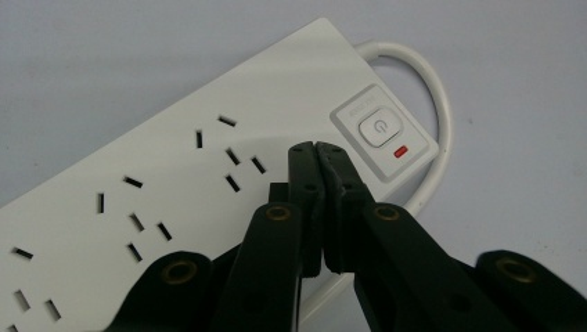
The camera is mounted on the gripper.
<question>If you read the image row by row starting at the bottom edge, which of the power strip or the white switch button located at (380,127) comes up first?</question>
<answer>the power strip</answer>
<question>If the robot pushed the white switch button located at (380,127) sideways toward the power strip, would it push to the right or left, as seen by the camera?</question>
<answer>left</answer>
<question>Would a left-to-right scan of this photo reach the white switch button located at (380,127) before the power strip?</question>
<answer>no</answer>
